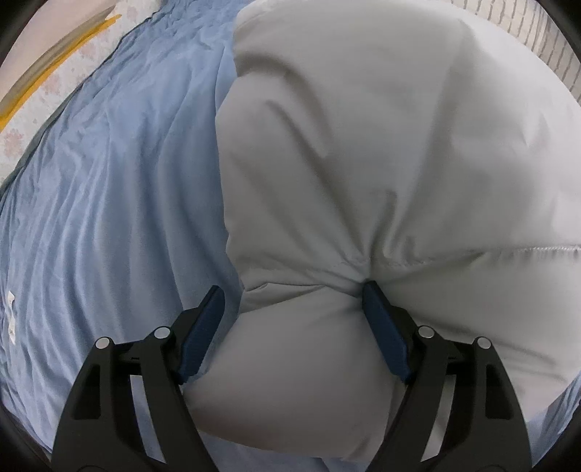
[request] Give the 3D distance separating point (112,273) and point (148,113). In cm, please. Leave out the unit.
[reply] 20.8
[request] Camera-to-point (105,272) range in cm? Leave out the unit.
[reply] 13.9
[request] Estimate the camera's range to point (112,273). In cm, please. Leave out the unit.
[reply] 13.9
[request] camera to point (148,113) distance pls
In cm, please. Leave out the unit.
[reply] 21.9
[request] How far from the camera would you say point (127,243) is in cm? Leave out the unit.
[reply] 15.1
[request] What's the z-distance of point (207,210) from the camera in cm? Leave out the unit.
[reply] 16.0
[request] closer one? point (330,192) / point (160,197)
[reply] point (330,192)
